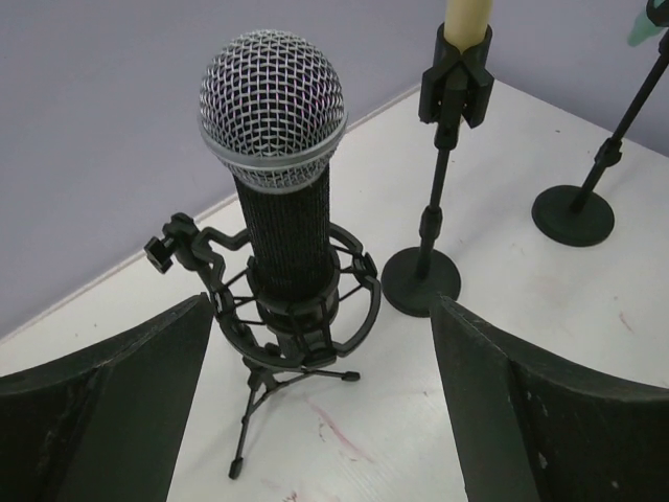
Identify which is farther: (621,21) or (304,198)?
(621,21)

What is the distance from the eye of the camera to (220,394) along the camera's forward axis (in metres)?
0.504

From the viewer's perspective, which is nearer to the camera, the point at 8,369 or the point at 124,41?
the point at 124,41

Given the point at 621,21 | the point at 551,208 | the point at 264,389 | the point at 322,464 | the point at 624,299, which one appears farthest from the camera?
the point at 621,21

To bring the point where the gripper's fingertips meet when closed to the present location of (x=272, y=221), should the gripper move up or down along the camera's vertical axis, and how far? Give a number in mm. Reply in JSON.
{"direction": "up", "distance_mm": 33}

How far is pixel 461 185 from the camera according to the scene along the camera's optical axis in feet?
2.245

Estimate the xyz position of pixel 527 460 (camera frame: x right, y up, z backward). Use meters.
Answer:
(0.036, -0.038, -0.076)

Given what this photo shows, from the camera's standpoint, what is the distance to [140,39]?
478 mm

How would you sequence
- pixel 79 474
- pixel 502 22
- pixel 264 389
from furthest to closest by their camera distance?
1. pixel 502 22
2. pixel 264 389
3. pixel 79 474

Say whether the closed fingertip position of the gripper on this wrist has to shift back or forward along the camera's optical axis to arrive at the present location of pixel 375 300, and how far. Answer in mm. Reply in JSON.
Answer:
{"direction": "forward", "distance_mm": 89}

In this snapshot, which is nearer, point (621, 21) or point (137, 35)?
point (137, 35)

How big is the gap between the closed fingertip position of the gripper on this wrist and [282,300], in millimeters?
70

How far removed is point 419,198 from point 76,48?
0.498 m

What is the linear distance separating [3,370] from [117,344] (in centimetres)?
61.0

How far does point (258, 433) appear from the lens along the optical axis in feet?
1.551

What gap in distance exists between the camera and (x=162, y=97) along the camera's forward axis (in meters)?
0.537

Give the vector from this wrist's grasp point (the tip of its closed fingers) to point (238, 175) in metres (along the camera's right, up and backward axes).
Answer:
(-0.029, 0.047, 0.004)

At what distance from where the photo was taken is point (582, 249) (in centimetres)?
59.2

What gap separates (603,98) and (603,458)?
0.892 m

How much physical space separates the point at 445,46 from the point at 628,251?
1.475 feet

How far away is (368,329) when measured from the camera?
0.765 feet

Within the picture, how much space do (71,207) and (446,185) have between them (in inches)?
22.09

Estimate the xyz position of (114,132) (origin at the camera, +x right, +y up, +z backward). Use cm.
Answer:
(-28.7, 15.9, -52.3)

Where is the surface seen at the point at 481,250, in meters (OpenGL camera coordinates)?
(0.213, 0.008, -0.604)

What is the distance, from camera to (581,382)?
0.073m

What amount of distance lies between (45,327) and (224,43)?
0.472 m

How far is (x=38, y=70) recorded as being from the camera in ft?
1.417
